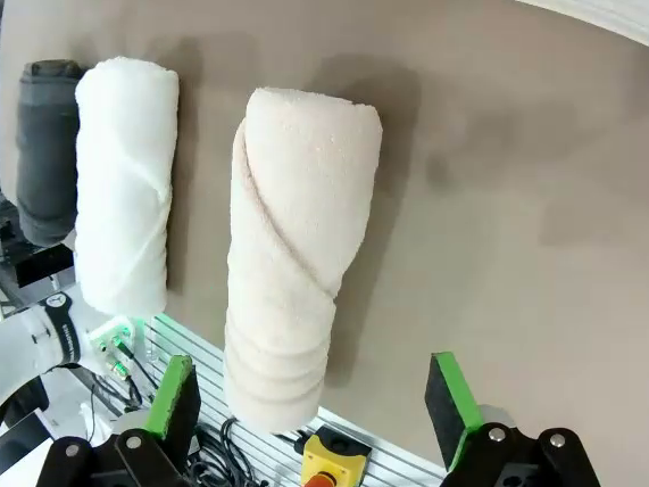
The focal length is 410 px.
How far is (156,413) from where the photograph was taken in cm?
10.4

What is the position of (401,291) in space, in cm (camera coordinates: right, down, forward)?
(4.9, 3.0, 25.6)

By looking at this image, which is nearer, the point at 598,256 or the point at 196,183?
the point at 598,256

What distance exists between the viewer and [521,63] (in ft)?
0.606

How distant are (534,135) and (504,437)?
0.159 m

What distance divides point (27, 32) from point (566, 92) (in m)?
0.650

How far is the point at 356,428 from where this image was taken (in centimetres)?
50.2

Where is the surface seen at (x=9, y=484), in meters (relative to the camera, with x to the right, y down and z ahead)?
(-0.779, 0.583, 0.667)

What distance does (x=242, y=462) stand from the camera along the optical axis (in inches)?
25.66

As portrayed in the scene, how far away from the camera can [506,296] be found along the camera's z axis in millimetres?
222

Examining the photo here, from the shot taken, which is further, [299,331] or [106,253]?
[106,253]

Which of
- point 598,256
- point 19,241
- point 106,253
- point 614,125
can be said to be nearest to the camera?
point 614,125

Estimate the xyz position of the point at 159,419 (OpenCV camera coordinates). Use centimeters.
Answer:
(-4.6, 4.9, 10.2)

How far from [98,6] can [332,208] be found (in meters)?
0.361

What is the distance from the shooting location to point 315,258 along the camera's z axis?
20.7 cm

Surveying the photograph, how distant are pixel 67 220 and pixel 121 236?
5.93 inches

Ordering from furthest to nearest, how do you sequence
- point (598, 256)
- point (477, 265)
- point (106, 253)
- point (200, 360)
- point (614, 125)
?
point (200, 360) > point (106, 253) > point (477, 265) > point (598, 256) > point (614, 125)

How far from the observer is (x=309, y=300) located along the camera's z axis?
21.6 centimetres

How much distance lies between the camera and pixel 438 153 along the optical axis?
0.728 feet

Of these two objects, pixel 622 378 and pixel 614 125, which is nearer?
pixel 614 125

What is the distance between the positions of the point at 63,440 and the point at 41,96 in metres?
0.364

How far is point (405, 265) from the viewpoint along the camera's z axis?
9.83 inches

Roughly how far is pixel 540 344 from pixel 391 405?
0.119 metres
